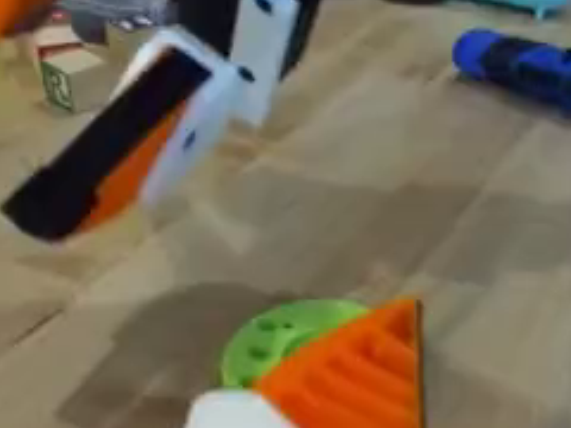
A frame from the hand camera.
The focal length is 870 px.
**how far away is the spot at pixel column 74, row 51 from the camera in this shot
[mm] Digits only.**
613

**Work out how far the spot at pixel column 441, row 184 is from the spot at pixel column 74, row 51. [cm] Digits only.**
25.9

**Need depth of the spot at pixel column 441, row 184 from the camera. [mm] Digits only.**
543

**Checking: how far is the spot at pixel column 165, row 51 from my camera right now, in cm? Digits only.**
33.8

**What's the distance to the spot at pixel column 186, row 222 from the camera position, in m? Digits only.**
0.502

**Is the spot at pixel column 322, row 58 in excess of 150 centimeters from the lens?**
no

